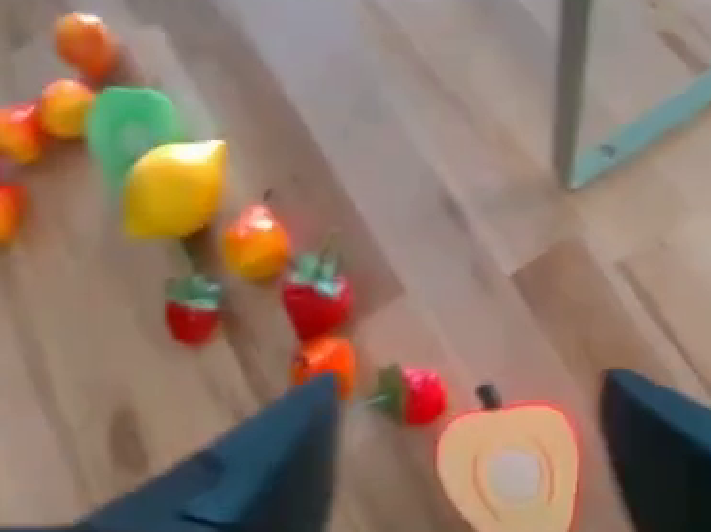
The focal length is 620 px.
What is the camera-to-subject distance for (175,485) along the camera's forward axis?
0.066m

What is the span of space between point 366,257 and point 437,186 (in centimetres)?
5.0

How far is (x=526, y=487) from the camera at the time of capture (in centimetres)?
22.8

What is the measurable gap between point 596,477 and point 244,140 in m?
0.244

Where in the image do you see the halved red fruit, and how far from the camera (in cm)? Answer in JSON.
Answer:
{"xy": [510, 473], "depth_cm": 22.9}

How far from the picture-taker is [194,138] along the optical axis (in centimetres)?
35.4

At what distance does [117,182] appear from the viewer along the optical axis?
339 mm

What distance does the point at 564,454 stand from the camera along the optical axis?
0.228 meters

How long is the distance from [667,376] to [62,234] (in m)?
0.316

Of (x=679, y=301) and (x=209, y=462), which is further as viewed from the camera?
(x=679, y=301)

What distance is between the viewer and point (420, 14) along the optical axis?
1.129 feet

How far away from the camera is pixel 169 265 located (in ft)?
1.088

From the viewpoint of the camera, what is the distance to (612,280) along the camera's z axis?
271mm

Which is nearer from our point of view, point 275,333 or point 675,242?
point 675,242

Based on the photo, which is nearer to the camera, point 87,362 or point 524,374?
point 524,374

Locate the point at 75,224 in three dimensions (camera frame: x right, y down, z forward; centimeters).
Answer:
(-15.1, -2.2, 35.4)

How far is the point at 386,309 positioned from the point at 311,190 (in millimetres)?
76

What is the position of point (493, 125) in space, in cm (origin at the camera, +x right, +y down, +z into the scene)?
(7.1, -7.1, 31.1)
